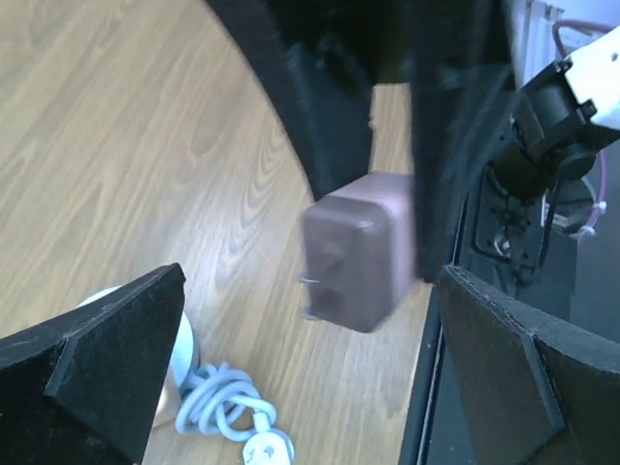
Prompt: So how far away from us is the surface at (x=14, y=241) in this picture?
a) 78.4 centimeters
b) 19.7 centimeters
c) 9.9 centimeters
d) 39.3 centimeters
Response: d

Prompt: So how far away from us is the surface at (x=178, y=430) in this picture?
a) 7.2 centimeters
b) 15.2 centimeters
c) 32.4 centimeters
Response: c

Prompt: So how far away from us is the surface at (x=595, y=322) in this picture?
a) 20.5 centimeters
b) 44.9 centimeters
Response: b

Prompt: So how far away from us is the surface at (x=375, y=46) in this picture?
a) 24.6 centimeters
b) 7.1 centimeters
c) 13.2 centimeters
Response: c

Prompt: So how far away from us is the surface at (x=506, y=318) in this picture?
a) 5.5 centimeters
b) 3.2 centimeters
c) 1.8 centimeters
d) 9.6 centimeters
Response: d

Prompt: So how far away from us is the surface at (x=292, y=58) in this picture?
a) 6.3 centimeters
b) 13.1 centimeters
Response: b

